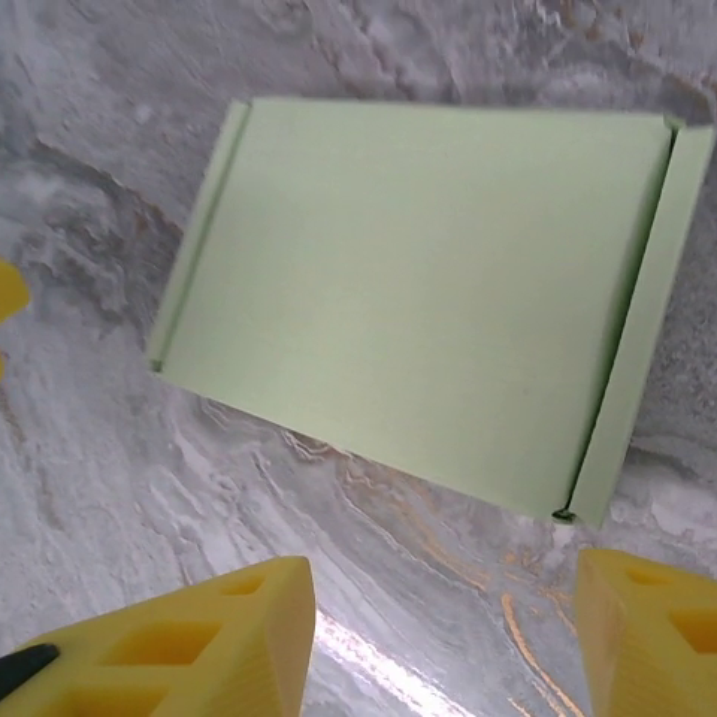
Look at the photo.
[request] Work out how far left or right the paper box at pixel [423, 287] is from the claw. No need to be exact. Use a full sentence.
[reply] The TCP must translate sideways to align with the paper box at pixel [423, 287], by 4 millimeters to the left.
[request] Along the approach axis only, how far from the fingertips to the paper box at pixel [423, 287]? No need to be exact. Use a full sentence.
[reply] The approach depth from the fingertips to the paper box at pixel [423, 287] is about 84 millimeters.
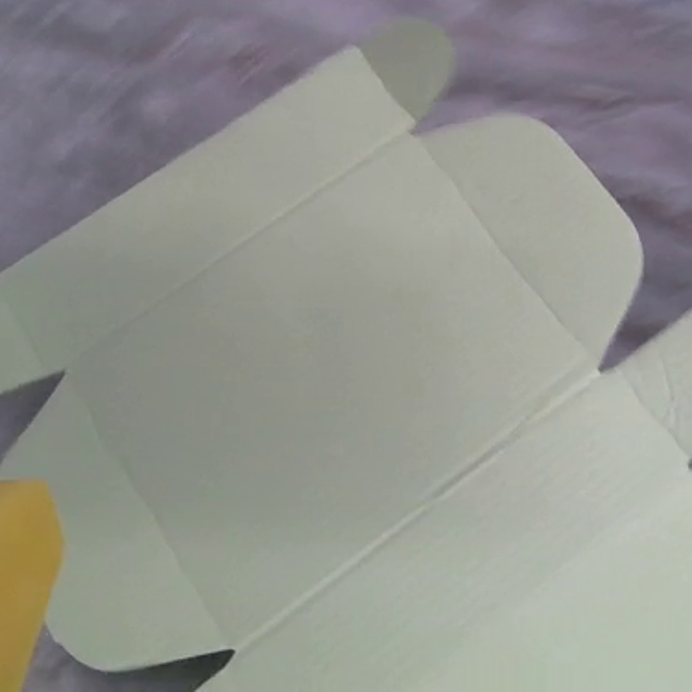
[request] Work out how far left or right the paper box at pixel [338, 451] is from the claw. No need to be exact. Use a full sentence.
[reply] The TCP must translate sideways to align with the paper box at pixel [338, 451], by 16 millimeters to the left.
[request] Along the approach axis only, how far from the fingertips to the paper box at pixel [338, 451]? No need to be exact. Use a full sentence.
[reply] The approach depth from the fingertips to the paper box at pixel [338, 451] is about 106 millimeters.
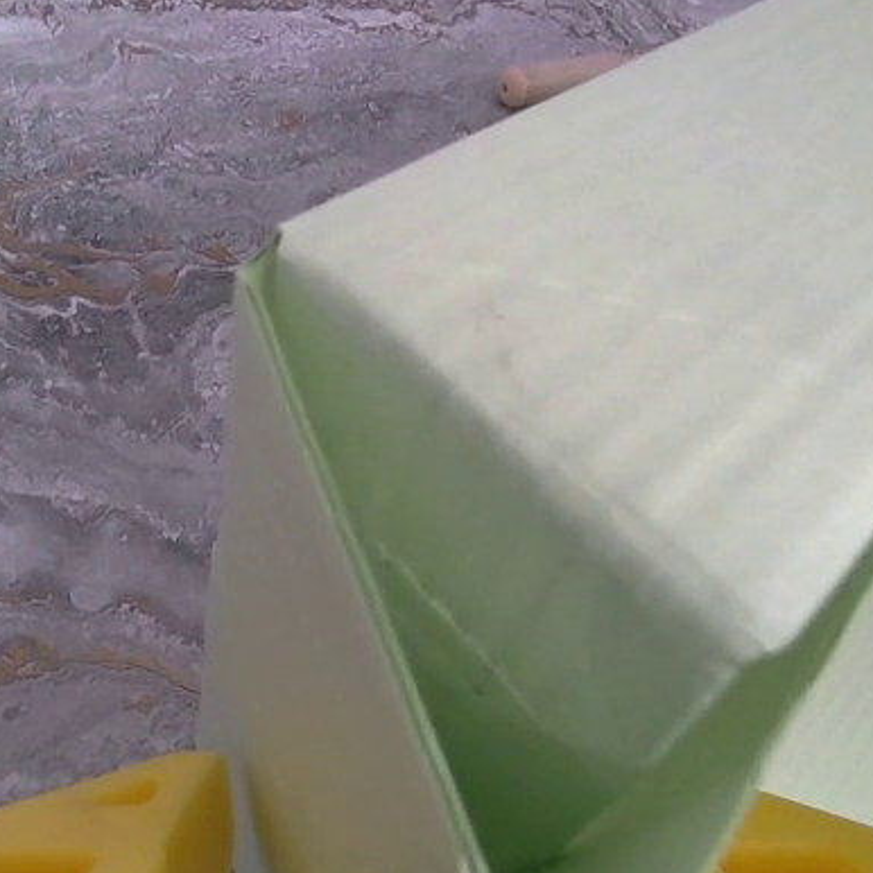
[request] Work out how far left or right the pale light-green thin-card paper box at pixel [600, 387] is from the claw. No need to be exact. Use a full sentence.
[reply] The TCP must translate sideways to align with the pale light-green thin-card paper box at pixel [600, 387], by 11 millimeters to the right.
